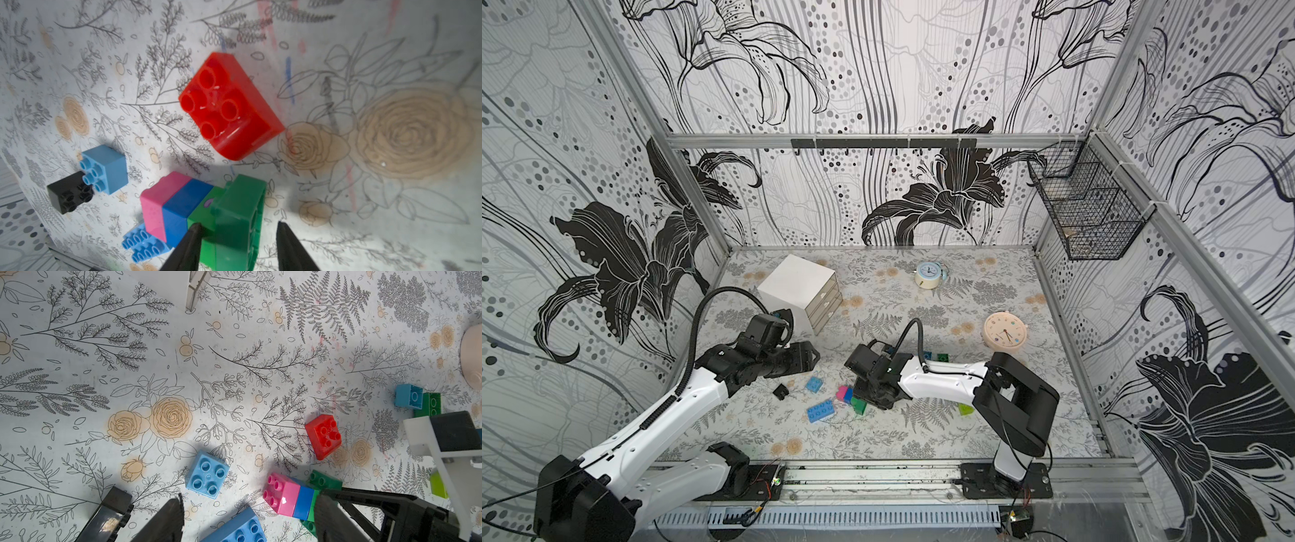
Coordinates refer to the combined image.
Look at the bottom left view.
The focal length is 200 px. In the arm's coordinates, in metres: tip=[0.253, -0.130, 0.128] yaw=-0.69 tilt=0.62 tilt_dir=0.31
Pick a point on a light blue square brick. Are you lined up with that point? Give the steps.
Light blue square brick: at (207, 475)
Going straight down, the gripper lands at: (207, 454)
Error right in the picture ≈ 0.000 m
Error up in the picture ≈ -0.019 m
Picture right, in the arm's axes = (cos(yaw), sin(yaw)) = (cos(-0.69), sin(-0.69)) = (0.771, -0.637)
Picture up, in the arm's axes = (-sin(yaw), cos(yaw)) = (0.637, 0.771)
Move = error right × picture right + error up × picture up = 0.000 × (0.771, -0.637) + (-0.019) × (0.637, 0.771) = (-0.012, -0.015) m
New position = tip + move = (0.253, -0.130) + (-0.012, -0.015) = (0.241, -0.145) m
Length of the move = √((-0.012)² + (-0.015)²) = 0.019 m
Lined up (within 0.02 m)? 0.019 < 0.02, so yes
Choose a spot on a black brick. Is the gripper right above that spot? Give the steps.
Black brick: at (104, 520)
Going straight down, the gripper lands at: (207, 454)
Error right in the picture ≈ -0.080 m
Error up in the picture ≈ -0.037 m
Picture right, in the arm's axes = (cos(yaw), sin(yaw)) = (cos(-0.69), sin(-0.69)) = (0.771, -0.637)
Picture up, in the arm's axes = (-sin(yaw), cos(yaw)) = (0.637, 0.771)
Move = error right × picture right + error up × picture up = -0.080 × (0.771, -0.637) + (-0.037) × (0.637, 0.771) = (-0.085, 0.022) m
New position = tip + move = (0.253, -0.130) + (-0.085, 0.022) = (0.168, -0.108) m
Length of the move = √((-0.085)² + 0.022²) = 0.088 m
Lined up (within 0.02 m)? 0.088 ≥ 0.02, so no
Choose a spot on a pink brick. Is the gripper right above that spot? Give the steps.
Pink brick: at (280, 495)
Going straight down, the gripper lands at: (207, 454)
Error right in the picture ≈ 0.074 m
Error up in the picture ≈ -0.043 m
Picture right, in the arm's axes = (cos(yaw), sin(yaw)) = (cos(-0.69), sin(-0.69)) = (0.771, -0.637)
Picture up, in the arm's axes = (-sin(yaw), cos(yaw)) = (0.637, 0.771)
Move = error right × picture right + error up × picture up = 0.074 × (0.771, -0.637) + (-0.043) × (0.637, 0.771) = (0.030, -0.080) m
New position = tip + move = (0.253, -0.130) + (0.030, -0.080) = (0.283, -0.210) m
Length of the move = √(0.030² + (-0.080)²) = 0.085 m
Lined up (within 0.02 m)? 0.085 ≥ 0.02, so no
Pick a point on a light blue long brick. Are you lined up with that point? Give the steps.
Light blue long brick: at (232, 538)
Going straight down, the gripper lands at: (207, 454)
Error right in the picture ≈ 0.025 m
Error up in the picture ≈ -0.081 m
Picture right, in the arm's axes = (cos(yaw), sin(yaw)) = (cos(-0.69), sin(-0.69)) = (0.771, -0.637)
Picture up, in the arm's axes = (-sin(yaw), cos(yaw)) = (0.637, 0.771)
Move = error right × picture right + error up × picture up = 0.025 × (0.771, -0.637) + (-0.081) × (0.637, 0.771) = (-0.032, -0.078) m
New position = tip + move = (0.253, -0.130) + (-0.032, -0.078) = (0.221, -0.208) m
Length of the move = √((-0.032)² + (-0.078)²) = 0.084 m
Lined up (within 0.02 m)? 0.084 ≥ 0.02, so no
